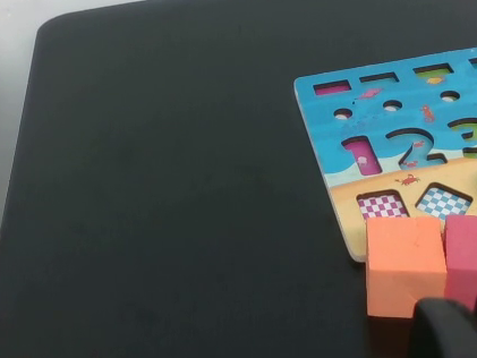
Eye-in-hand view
Tell me the width of the orange cube in the real world. Give it in inches.
1.4 inches
Find the distance between the orange cube and the camera. Give it in inches.
12.6 inches
